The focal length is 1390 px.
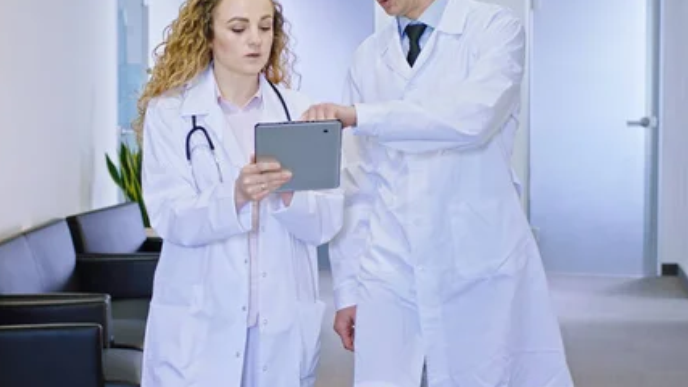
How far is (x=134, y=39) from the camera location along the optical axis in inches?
304

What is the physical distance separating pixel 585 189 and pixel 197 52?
6.80 metres

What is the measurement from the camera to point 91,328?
13.5 feet

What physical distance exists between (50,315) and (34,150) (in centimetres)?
139

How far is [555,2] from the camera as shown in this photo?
9.16 metres

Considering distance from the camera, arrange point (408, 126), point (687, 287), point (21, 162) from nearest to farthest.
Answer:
point (408, 126) < point (21, 162) < point (687, 287)

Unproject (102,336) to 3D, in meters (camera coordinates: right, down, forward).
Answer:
(-0.74, 0.44, 4.28)

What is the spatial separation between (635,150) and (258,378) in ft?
22.5

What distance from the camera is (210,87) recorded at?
8.89 feet

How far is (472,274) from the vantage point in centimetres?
267

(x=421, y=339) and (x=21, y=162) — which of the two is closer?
(x=421, y=339)

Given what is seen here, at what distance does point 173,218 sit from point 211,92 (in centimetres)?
27

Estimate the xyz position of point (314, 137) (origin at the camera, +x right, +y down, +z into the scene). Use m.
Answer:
(-0.05, -0.10, 2.46)

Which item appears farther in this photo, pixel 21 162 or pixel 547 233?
pixel 547 233

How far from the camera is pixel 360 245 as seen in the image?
2.75 m

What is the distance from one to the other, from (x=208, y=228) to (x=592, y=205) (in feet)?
22.7

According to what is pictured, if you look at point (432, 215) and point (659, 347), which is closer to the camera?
point (432, 215)

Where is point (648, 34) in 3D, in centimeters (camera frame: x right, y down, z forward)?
(198, -103, 907)

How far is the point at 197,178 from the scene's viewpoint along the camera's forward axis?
267 centimetres

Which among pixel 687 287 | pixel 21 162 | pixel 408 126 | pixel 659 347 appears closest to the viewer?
pixel 408 126

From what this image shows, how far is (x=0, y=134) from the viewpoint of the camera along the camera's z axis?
5204 mm

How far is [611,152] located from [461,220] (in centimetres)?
675

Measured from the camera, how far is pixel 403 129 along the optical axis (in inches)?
100
